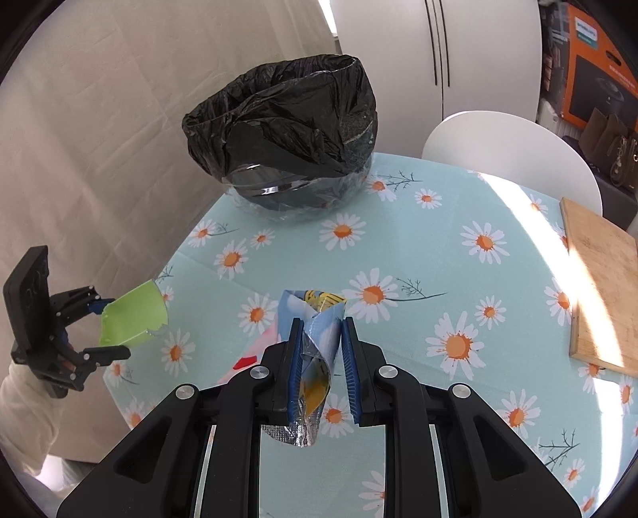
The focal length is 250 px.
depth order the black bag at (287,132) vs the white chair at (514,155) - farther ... white chair
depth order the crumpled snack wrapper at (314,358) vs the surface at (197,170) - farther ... surface at (197,170)
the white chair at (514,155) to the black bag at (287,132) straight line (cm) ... 40
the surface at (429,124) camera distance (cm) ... 105
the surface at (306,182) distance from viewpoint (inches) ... 10
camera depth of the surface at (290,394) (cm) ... 7
